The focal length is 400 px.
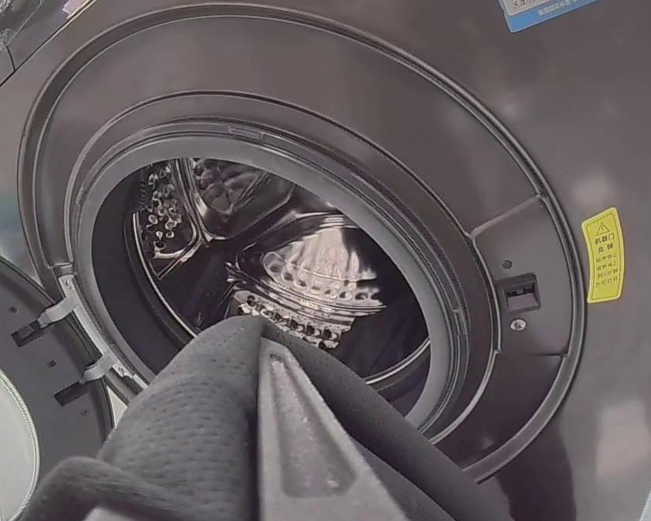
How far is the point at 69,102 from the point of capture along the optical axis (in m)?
0.230

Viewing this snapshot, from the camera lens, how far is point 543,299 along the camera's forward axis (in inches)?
8.73

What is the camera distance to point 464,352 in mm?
253

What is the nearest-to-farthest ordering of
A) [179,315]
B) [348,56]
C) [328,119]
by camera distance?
[348,56], [328,119], [179,315]

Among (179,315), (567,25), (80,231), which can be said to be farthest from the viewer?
(179,315)

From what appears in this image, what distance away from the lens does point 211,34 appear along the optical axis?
0.588 feet

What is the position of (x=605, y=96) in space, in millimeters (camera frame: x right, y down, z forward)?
(125, -61, 152)

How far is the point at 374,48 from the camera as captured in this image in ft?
0.544

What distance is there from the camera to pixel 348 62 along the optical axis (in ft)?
0.572

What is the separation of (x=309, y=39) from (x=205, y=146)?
8.8 centimetres

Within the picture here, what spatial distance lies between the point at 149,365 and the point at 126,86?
0.281 meters

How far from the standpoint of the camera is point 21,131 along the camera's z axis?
25.5 centimetres

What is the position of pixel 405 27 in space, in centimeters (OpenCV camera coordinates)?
(3.9, -9.8, 15.6)

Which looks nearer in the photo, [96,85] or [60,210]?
[96,85]

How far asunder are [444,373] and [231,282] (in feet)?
1.535

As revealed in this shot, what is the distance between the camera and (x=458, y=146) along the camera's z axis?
18.8 cm

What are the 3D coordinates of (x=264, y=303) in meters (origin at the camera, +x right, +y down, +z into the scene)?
(-0.097, 0.072, 0.666)

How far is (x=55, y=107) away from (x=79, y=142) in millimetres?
33

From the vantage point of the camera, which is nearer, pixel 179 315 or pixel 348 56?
pixel 348 56

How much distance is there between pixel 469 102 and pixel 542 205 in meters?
0.064

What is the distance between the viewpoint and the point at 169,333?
16.64 inches

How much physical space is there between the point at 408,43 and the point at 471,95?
37 mm

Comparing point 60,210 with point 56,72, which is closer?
point 56,72
